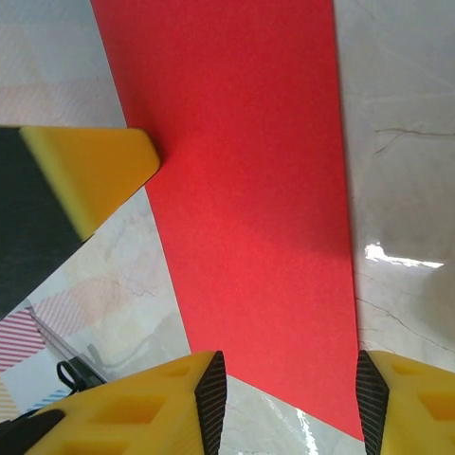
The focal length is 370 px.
Should the gripper go up or down in the onboard camera view so it's aimed squarely at the red paper sheet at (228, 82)? Up.
How much further along its pointing direction must the tool tip go to reach the level of the red paper sheet? Roughly is fine. Spell it out. Fifty-one millimetres.
Give me the side offset to the red paper sheet, measured from the fingertips. Roughly is fine. Spell it out. Eighteen millimetres left.
